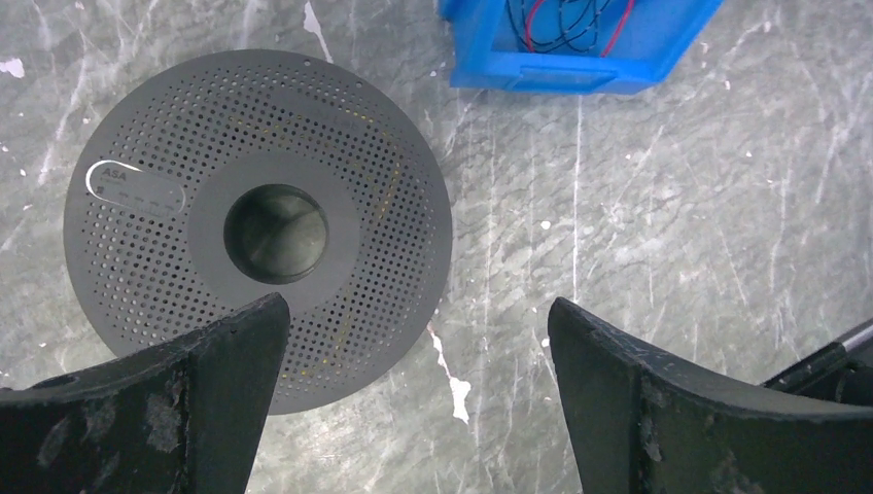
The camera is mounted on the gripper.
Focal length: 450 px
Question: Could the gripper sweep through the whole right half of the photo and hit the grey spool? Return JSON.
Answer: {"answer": "no"}

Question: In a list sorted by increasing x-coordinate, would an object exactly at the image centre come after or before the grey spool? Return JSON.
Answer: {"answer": "after"}

